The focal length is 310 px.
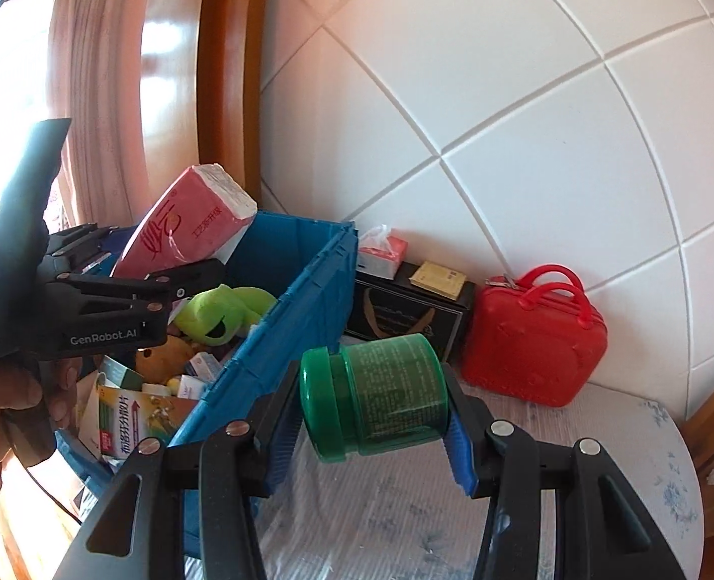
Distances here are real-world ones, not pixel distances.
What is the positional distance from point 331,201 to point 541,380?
2.050 ft

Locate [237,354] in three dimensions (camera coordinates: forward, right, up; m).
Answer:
(0.289, -0.121, -0.064)

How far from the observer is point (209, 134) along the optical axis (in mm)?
636

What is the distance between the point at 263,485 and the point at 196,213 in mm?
140

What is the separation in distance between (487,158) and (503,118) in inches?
3.59

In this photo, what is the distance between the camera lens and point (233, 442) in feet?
0.227

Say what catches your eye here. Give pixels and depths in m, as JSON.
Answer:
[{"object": "green jar", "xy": [383, 393], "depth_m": 0.089}, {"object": "red toy suitcase", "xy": [534, 337], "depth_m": 0.497}, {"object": "crate", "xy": [287, 312], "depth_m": 0.362}, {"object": "black box", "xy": [408, 312], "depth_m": 0.640}, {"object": "yellow packet", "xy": [438, 279], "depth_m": 0.637}, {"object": "small tissue pack", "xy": [383, 254], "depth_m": 0.622}]

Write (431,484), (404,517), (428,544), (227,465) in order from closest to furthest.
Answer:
(227,465) < (428,544) < (404,517) < (431,484)

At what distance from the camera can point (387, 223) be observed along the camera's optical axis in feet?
2.304

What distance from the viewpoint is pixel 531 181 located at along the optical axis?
20.20 inches

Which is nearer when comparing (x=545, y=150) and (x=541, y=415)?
(x=545, y=150)

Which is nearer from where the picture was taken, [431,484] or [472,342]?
[431,484]

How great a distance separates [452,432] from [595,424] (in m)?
0.751

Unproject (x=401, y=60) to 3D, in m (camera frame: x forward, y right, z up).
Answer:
(0.493, 0.085, 0.463)

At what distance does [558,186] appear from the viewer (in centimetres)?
49.0

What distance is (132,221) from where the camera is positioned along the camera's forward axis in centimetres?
125.9

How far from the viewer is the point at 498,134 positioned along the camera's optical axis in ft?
1.630

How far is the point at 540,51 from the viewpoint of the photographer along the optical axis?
1.201 ft
